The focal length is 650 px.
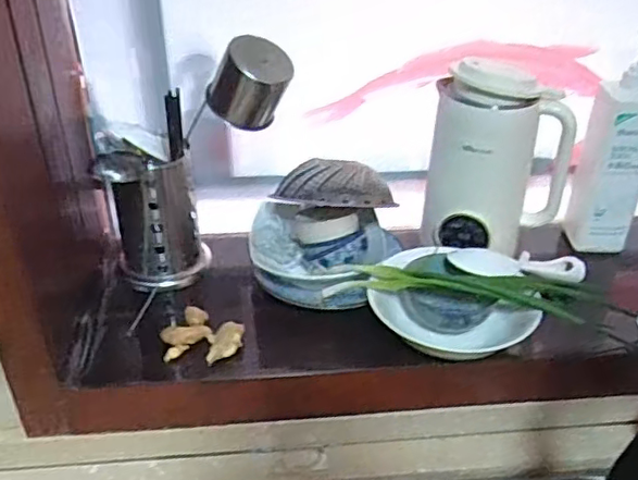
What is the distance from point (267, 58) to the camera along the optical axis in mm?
634

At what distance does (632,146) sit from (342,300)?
15.50 inches

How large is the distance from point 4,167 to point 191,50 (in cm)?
29.2

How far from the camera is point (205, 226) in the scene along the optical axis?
3.610ft

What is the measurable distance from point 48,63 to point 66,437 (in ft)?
1.293

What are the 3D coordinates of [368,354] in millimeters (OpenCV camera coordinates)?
(60, 137, 787)

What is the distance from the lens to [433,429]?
764 millimetres

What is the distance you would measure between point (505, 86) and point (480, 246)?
189mm

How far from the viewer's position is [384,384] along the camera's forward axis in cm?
76.5

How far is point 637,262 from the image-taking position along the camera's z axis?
0.932 m

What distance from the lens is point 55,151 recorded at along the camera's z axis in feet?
2.249

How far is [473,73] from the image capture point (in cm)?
72.6

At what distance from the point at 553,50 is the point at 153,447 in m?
0.661

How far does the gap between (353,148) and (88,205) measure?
338mm

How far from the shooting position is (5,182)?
56.3cm

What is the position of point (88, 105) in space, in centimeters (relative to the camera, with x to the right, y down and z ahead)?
(-27.7, -16.2, 79.3)

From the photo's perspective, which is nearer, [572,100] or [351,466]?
[351,466]

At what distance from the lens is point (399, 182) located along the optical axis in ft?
2.804

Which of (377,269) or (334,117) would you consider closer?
(377,269)

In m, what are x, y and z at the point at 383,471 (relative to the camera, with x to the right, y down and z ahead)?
(0.074, 0.267, 0.754)
